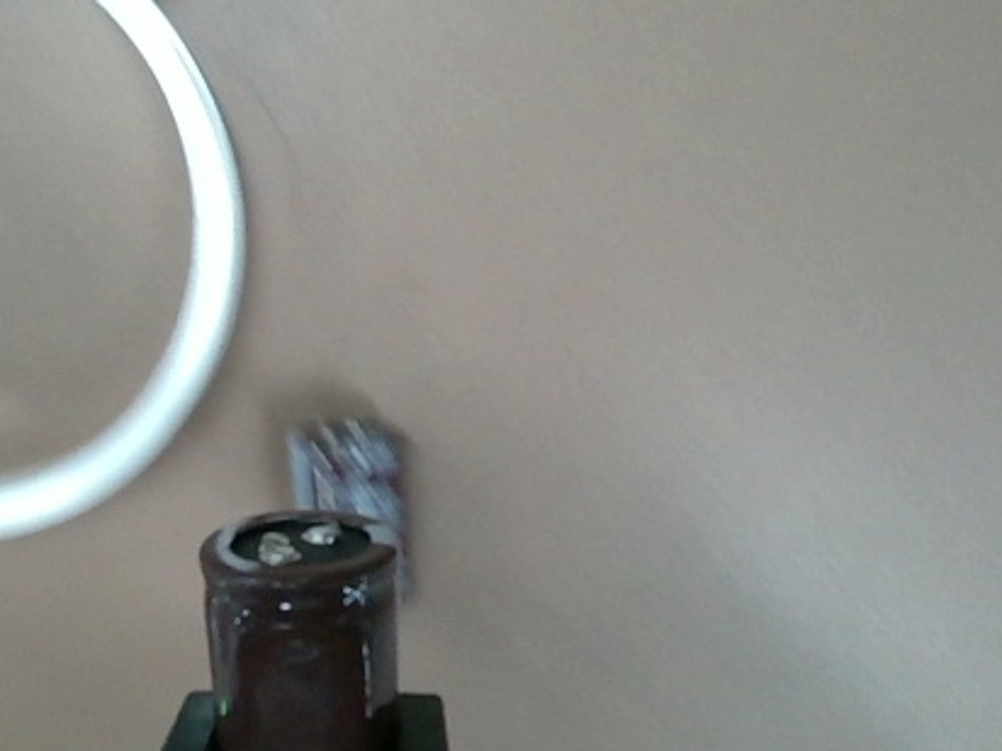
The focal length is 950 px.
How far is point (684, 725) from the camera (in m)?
0.291
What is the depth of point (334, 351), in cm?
26.6
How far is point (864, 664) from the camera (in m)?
0.287
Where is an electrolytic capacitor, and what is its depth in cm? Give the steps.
Location: (300, 723)
Opposite edges: (217, 734), (396, 722)
Size in pixels = √((396 − 217)² + (734 − 722)²) = 179 px
Physical size ≈ 2.6 cm
Distance from the camera = focal length × physical size ÷ size in pixels = 950 × 2.6 ÷ 179 = 13.8 cm
